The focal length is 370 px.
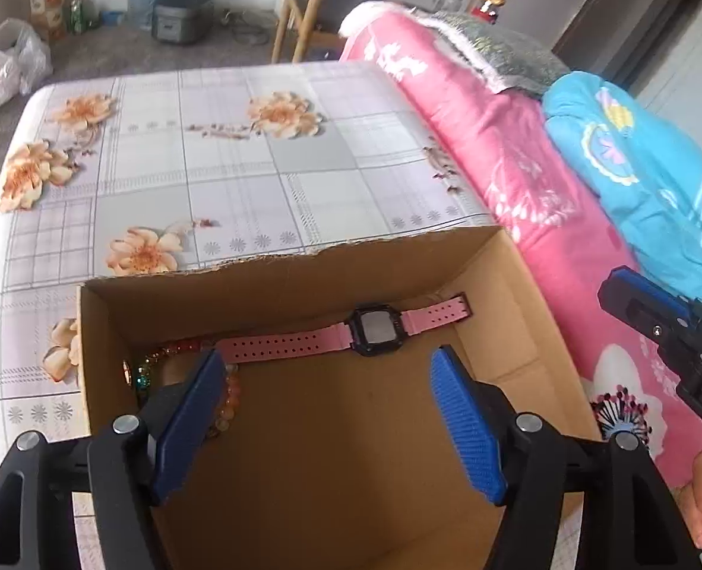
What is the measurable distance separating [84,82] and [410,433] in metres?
0.598

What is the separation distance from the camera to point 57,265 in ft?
0.815

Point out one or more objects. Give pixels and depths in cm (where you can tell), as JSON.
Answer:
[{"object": "wooden chair", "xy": [309, 2]}, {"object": "plastic bag", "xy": [0, 67]}, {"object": "blue quilt", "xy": [653, 168]}, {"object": "floral checked bedsheet", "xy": [208, 168], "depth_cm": 35.2}, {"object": "open cardboard box", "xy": [516, 299], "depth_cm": 26.6}, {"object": "rice cooker", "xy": [181, 14], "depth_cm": 103.1}]

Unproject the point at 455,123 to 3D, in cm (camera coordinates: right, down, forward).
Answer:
(16.2, -24.3, 49.9)

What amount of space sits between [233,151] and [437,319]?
0.927 feet

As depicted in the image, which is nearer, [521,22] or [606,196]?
[606,196]

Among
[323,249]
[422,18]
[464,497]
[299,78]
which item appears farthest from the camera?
[422,18]

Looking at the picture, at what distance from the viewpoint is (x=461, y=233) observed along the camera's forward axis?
0.257m

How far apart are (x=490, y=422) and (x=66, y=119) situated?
515 mm

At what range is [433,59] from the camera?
547 mm

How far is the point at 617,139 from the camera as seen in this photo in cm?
49.5

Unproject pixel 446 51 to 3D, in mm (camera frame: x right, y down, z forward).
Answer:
(197, -457, 598)

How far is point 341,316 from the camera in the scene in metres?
0.307

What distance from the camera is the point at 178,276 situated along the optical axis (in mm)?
181

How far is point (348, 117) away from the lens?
0.463 meters

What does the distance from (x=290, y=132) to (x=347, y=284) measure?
0.824ft

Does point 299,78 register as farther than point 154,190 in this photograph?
Yes

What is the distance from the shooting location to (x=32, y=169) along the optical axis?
0.895 feet
